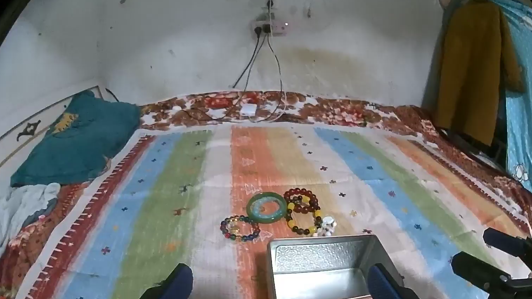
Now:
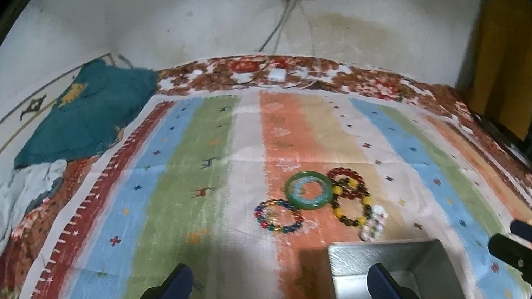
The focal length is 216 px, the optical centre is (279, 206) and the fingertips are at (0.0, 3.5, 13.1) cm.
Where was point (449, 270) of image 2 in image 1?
[384, 260]
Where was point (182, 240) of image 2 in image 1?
[162, 249]
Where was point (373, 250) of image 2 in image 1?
[309, 246]
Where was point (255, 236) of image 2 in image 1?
[220, 244]
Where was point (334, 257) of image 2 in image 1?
[276, 252]
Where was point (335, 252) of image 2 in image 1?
[274, 247]
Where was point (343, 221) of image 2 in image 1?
[295, 231]
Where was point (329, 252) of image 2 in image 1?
[271, 249]
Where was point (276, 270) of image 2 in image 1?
[236, 269]
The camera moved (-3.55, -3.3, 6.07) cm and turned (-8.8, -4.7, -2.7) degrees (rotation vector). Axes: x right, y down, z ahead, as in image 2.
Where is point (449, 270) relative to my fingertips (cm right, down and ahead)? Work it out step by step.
In image 1: (384, 260)
Lens distortion: too large to triangulate
Depth: about 16.9 cm
Right of the camera: about 18.0 cm
Down from the camera: about 6.8 cm
Offset = (right, down, depth) - fingertips = (18.0, 6.8, 16.9) - (0.0, 3.5, 13.1) = (18.0, 3.3, 3.8) cm
Between the fingers? no
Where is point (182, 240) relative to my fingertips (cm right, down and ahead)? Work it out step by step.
In image 1: (162, 249)
Lens distortion: too large to triangulate
Depth: about 25.7 cm
Right of the camera: about -12.5 cm
Down from the camera: about 4.4 cm
Offset = (right, down, depth) - fingertips = (-12.5, 4.4, 25.7) - (0.0, 3.5, 13.1) = (-12.5, 0.9, 12.6) cm
Between the fingers? no
